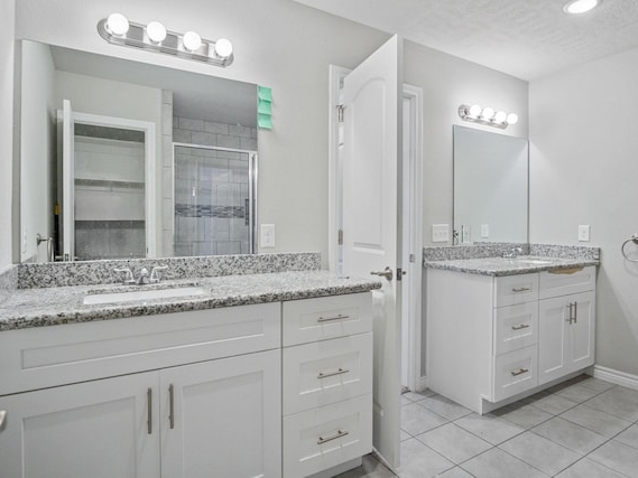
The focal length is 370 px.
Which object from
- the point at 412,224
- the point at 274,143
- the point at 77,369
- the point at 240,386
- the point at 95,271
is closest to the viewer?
the point at 77,369

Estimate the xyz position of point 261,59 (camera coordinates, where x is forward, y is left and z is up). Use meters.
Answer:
(1.99, 0.30, 0.95)

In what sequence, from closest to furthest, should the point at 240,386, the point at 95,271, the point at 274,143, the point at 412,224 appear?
the point at 240,386 < the point at 95,271 < the point at 274,143 < the point at 412,224

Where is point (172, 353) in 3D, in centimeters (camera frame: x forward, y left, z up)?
(128, 49, -38)

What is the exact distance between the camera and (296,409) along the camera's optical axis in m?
1.50

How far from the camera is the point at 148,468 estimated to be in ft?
4.12

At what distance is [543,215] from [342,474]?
8.43 ft

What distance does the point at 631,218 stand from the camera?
2.52 meters

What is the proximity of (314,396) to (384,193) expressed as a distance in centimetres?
95

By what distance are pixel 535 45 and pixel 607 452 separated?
2500 millimetres

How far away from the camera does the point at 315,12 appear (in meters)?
2.13

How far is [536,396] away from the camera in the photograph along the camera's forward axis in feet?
7.97

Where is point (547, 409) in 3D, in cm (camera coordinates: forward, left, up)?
(226, -142, -106)

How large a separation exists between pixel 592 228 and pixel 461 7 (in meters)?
1.88

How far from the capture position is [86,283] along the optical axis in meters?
1.64

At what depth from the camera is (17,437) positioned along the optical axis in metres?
1.10

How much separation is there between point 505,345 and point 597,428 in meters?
0.64

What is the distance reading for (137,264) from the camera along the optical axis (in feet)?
5.67

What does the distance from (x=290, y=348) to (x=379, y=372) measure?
58 centimetres

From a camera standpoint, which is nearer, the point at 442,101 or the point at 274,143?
the point at 274,143

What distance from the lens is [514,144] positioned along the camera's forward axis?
3052mm

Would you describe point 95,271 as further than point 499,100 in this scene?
No

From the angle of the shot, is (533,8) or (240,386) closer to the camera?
(240,386)
